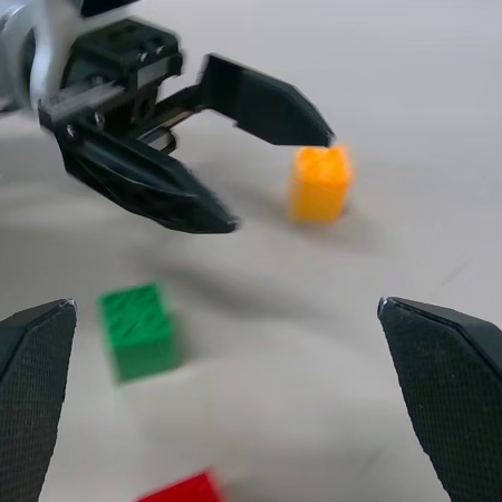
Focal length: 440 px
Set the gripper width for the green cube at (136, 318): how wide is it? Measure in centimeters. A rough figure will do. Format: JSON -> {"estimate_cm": 3}
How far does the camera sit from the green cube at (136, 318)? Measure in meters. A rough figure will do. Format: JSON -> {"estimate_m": 0.19}
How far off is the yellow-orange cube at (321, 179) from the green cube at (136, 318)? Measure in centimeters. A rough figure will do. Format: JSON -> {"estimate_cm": 14}
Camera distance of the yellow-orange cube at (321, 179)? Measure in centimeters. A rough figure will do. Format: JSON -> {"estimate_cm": 25}
